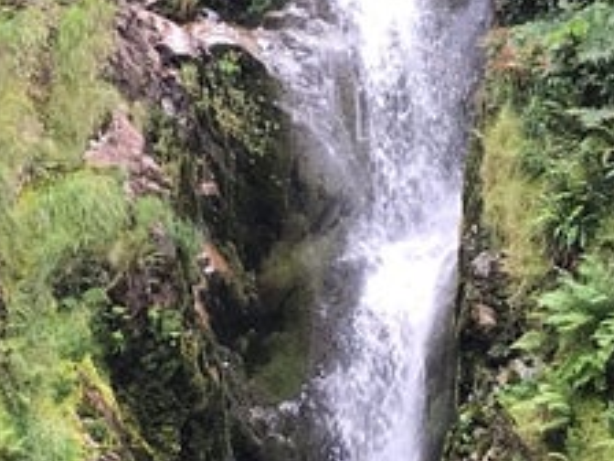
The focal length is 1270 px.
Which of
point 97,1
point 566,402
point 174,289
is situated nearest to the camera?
point 566,402

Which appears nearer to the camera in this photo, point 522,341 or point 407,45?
point 522,341

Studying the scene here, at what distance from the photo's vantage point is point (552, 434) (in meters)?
8.84

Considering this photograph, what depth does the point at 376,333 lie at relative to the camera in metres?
12.1

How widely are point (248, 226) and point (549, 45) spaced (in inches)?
134

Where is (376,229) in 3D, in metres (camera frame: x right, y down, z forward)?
(0.71, -0.01, 13.04)

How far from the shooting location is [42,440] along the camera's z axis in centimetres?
856

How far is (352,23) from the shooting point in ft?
48.2

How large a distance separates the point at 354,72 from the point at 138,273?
189 inches

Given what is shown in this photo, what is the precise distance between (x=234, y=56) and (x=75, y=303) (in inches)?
172

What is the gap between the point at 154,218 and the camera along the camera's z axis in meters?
10.6

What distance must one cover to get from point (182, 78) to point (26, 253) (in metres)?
3.35

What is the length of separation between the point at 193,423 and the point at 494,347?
8.11 feet

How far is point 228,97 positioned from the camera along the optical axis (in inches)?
508

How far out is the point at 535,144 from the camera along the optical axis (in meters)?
10.6

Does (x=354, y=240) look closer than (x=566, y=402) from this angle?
No

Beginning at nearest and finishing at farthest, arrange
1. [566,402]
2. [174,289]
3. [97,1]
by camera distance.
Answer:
[566,402], [174,289], [97,1]

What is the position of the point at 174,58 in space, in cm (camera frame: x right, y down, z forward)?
(-133, -171, 1264)

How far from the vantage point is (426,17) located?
48.8ft

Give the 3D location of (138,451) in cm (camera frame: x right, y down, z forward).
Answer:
(-129, 168, 970)

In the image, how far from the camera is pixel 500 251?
1043cm

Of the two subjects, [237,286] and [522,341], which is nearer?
[522,341]

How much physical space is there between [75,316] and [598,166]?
4206mm
